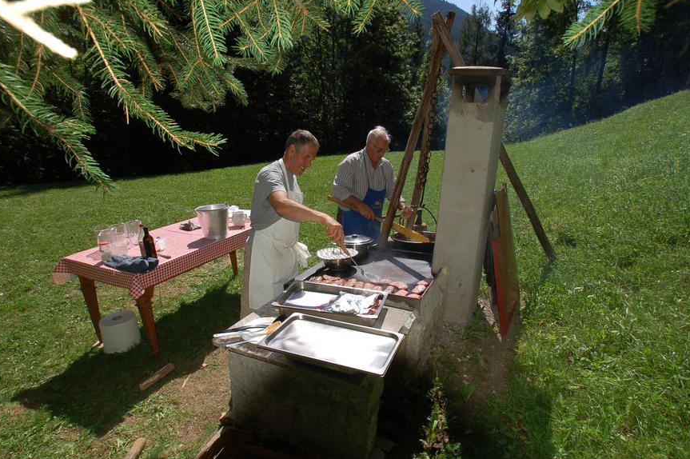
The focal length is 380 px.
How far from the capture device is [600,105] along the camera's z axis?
3409 centimetres

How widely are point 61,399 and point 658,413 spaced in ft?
18.0

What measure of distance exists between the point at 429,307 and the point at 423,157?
2.04 metres

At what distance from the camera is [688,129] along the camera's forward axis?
12.2 meters

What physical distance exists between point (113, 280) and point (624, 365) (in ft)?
17.3

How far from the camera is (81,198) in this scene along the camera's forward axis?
12330mm

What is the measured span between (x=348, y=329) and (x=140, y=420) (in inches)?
97.3

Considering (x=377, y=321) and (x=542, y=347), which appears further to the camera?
(x=542, y=347)

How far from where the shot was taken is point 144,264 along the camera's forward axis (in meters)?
4.11

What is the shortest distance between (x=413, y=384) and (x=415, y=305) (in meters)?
0.79

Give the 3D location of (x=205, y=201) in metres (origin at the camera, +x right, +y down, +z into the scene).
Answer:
(-4.40, -0.89, 11.99)

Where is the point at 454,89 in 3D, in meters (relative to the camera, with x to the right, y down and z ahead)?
(1.13, -1.43, 3.91)

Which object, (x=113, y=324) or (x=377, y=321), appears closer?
(x=377, y=321)

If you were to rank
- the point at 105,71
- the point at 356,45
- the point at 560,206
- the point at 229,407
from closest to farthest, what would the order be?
the point at 105,71 → the point at 229,407 → the point at 560,206 → the point at 356,45

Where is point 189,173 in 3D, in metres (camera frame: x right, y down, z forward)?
(-7.49, -2.69, 18.27)

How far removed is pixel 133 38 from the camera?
1344 mm

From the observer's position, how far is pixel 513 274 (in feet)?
15.4

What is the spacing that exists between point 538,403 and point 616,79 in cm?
4072

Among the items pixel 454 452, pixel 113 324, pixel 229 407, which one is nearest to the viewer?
pixel 454 452

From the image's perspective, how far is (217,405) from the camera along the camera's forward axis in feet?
12.5

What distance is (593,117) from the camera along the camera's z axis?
3325 cm

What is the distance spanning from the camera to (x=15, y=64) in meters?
1.20

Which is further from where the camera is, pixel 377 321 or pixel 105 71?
pixel 377 321
